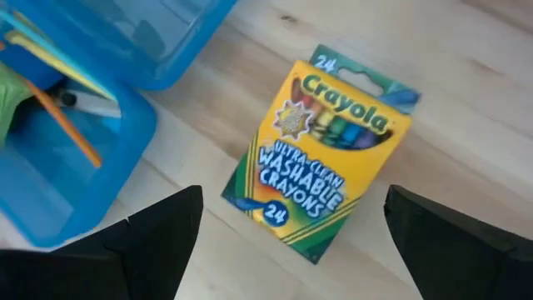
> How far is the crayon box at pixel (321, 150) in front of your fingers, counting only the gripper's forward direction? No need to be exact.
The crayon box at pixel (321, 150): 0.04 m.
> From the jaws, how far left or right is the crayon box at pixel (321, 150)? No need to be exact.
It comes to 0.02 m to the right.
